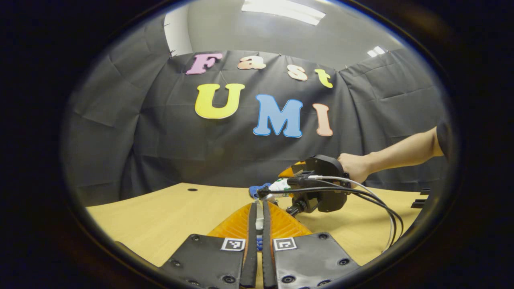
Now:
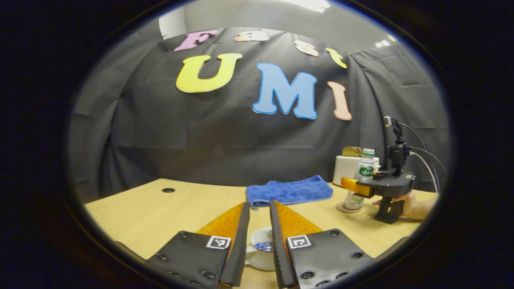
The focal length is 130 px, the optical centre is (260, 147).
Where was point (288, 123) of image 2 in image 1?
[279, 141]
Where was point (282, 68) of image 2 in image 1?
[275, 98]
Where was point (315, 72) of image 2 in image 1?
[302, 97]
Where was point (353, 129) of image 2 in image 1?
[333, 143]
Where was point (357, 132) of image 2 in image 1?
[337, 145]
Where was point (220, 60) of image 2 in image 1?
[227, 90]
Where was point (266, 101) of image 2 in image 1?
[262, 126]
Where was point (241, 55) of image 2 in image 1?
[243, 86]
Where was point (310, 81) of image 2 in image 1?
[297, 107]
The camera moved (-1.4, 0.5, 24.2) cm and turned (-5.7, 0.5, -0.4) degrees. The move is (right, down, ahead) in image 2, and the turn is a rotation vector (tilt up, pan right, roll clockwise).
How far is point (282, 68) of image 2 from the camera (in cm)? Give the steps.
Same point in image 1: (275, 98)
Lens distortion: too large to triangulate
Estimated depth: about 58.6 cm
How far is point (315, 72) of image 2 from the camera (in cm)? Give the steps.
Same point in image 1: (302, 97)
Lens distortion: too large to triangulate
Estimated depth: about 61.6 cm
